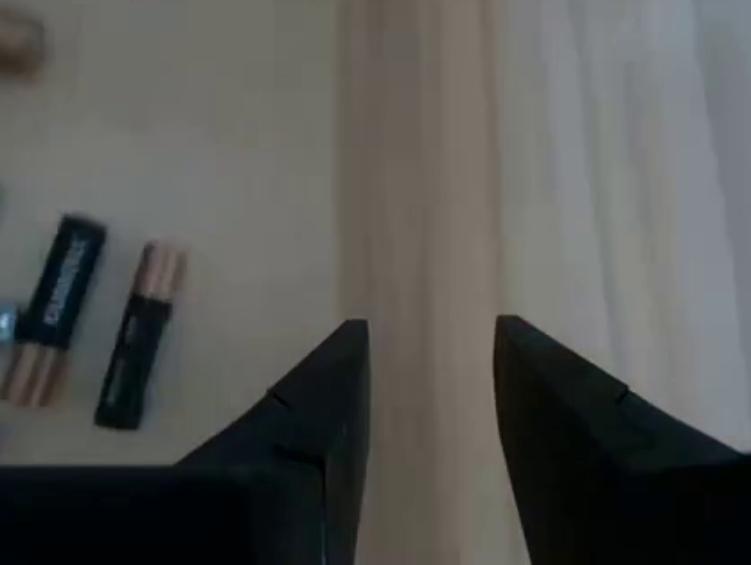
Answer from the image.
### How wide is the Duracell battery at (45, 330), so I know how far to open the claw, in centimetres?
1.0

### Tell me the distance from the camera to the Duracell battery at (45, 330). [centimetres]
12.5

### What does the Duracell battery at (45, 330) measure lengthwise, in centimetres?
4.2

